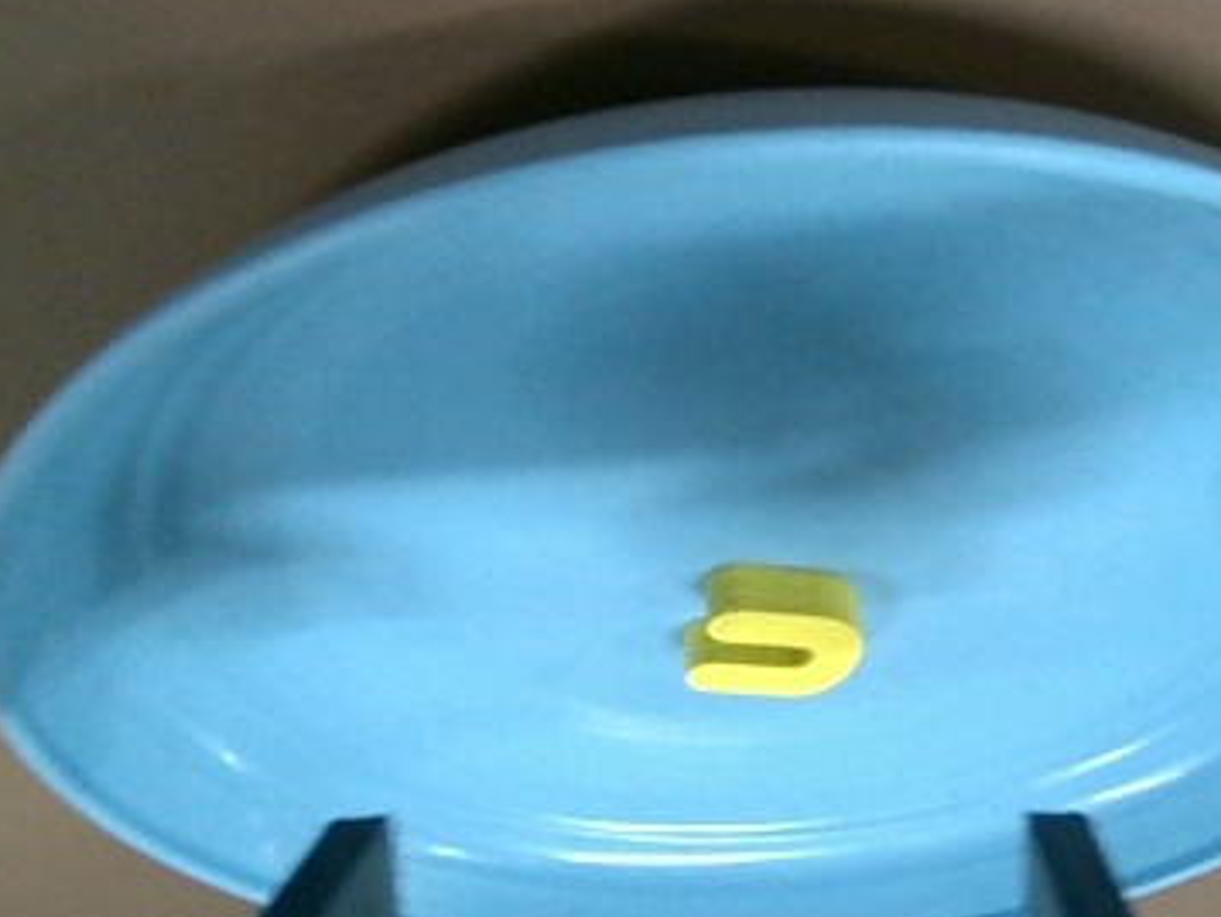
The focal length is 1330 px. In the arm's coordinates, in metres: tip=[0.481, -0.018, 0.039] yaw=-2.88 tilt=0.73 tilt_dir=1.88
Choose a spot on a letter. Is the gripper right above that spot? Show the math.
Letter: pixel (778, 634)
Going straight down, the gripper lands at: (710, 625)
Offset right in the picture ≈ 0.009 m
Offset up in the picture ≈ -0.001 m
Picture right, in the arm's axes = (cos(yaw), sin(yaw)) = (cos(-2.88), sin(-2.88)) = (-0.966, -0.259)
Picture up, in the arm's axes = (-sin(yaw), cos(yaw)) = (0.259, -0.966)
Move = offset right × picture right + offset up × picture up = 0.009 × (-0.966, -0.259) + (-0.001) × (0.259, -0.966) = (-0.009, -0.001) m
Goal = tip + move = (0.481, -0.018) + (-0.009, -0.001) = (0.472, -0.019) m
Distance to move = √((-0.009)² + (-0.001)²) = 0.009 m
Lined up (within 0.02 m)? 0.009 < 0.02, so yes
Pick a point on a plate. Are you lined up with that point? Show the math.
Plate: pixel (1068, 402)
Going straight down, the gripper lands at: (710, 625)
Offset right in the picture ≈ 0.046 m
Offset up in the picture ≈ 0.036 m
Picture right, in the arm's axes = (cos(yaw), sin(yaw)) = (cos(-2.88), sin(-2.88)) = (-0.966, -0.259)
Picture up, in the arm's axes = (-sin(yaw), cos(yaw)) = (0.259, -0.966)
Move = offset right × picture right + offset up × picture up = 0.046 × (-0.966, -0.259) + 0.036 × (0.259, -0.966) = (-0.035, -0.047) m
Goal = tip + move = (0.481, -0.018) + (-0.035, -0.047) = (0.446, -0.065) m
Distance to move = √((-0.035)² + (-0.047)²) = 0.059 m
Lined up (within 0.02 m)? 0.059 ≥ 0.02, so no
